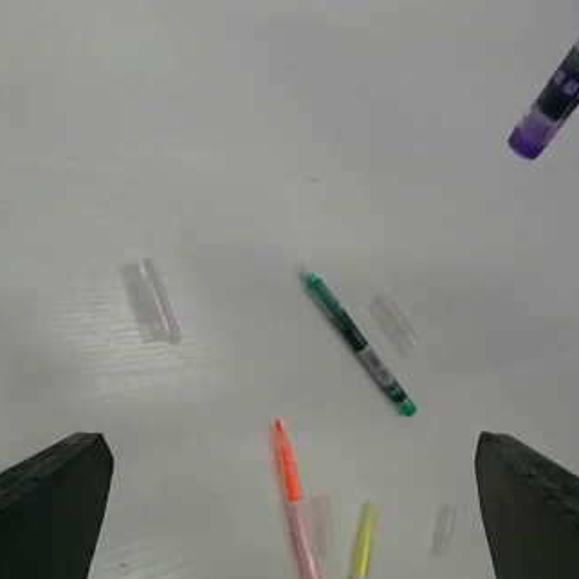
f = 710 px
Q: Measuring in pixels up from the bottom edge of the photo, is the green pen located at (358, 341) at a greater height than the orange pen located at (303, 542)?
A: yes
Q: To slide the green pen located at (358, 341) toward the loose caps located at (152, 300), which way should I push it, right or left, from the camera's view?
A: left
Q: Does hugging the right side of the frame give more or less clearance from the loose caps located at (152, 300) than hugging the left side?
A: more
